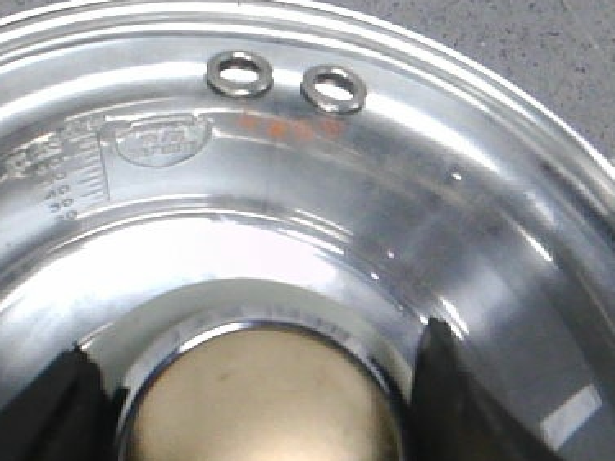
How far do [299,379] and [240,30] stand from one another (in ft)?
0.378

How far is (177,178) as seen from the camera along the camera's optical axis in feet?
0.666

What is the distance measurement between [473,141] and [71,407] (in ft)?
0.433

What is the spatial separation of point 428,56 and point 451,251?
4.9 centimetres

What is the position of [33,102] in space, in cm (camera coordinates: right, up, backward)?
(-6.5, 3.0, -18.8)

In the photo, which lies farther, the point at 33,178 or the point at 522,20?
the point at 522,20

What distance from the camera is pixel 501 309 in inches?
8.18

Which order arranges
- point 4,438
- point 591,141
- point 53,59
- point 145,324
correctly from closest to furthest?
point 4,438 → point 145,324 → point 53,59 → point 591,141

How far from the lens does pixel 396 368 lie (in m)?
0.122

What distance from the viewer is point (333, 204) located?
0.684 feet

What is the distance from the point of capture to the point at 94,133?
0.194 metres

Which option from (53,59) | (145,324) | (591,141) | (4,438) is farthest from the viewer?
(591,141)

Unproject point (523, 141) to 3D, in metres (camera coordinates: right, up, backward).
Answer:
(0.053, 0.022, -0.200)

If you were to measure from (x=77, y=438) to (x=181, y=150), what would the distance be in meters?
0.111

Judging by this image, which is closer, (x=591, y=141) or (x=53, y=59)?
(x=53, y=59)

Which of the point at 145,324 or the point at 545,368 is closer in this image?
the point at 145,324

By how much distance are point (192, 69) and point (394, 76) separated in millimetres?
50

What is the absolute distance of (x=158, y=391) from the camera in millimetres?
106

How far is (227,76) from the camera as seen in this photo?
0.196 metres

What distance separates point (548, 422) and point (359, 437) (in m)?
0.114

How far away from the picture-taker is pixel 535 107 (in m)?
0.201

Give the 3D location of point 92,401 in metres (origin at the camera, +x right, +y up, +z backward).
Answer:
(-0.029, -0.023, -0.106)

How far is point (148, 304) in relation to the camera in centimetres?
14.0
